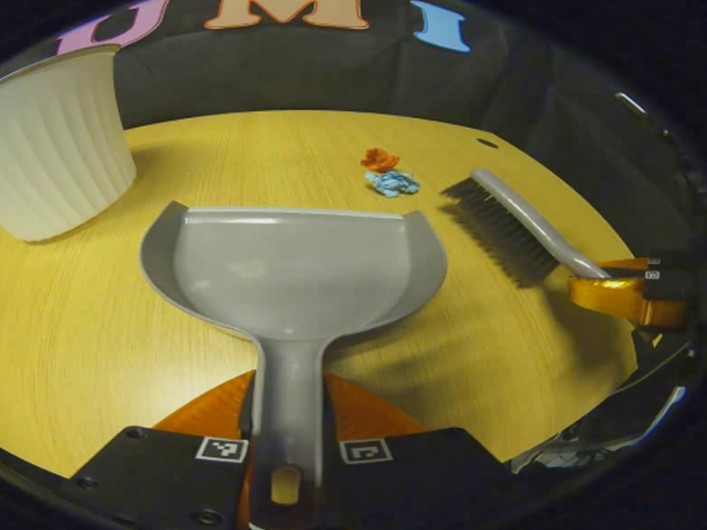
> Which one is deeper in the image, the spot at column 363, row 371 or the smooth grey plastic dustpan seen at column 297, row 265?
smooth grey plastic dustpan seen at column 297, row 265
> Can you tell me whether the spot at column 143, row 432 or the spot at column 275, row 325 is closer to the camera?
spot at column 143, row 432
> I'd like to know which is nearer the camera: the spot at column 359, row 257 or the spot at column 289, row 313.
spot at column 289, row 313
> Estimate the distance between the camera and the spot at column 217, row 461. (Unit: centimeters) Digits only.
5.3
